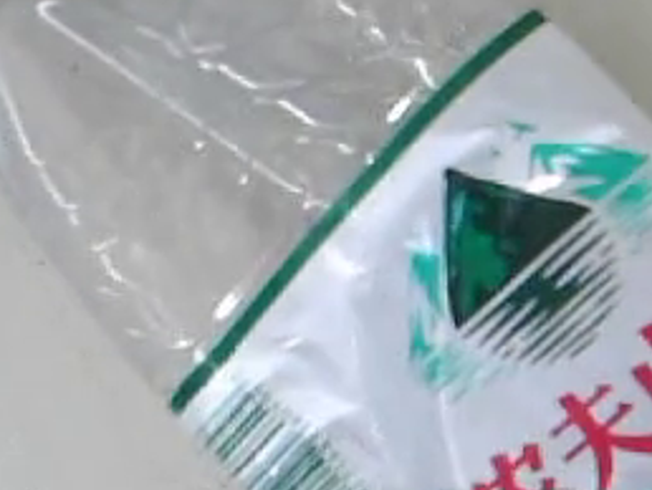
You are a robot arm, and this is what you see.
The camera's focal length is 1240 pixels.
Which one is closer to the lens, point (638, 236) or point (458, 13), in this image?
A) point (458, 13)
B) point (638, 236)
B
Which one is closer to the lens, point (602, 3) or point (16, 258), in this image?
A) point (16, 258)
B) point (602, 3)
B
Less than 10 inches between the lens and point (423, 6)?
A) No
B) Yes
B
please estimate depth for point (600, 31)
A) 4.8 inches
B) 6.8 inches
B
Tell me the distance from the viewpoint to point (274, 473).
A) 4.0 inches
B) 6.7 inches
B
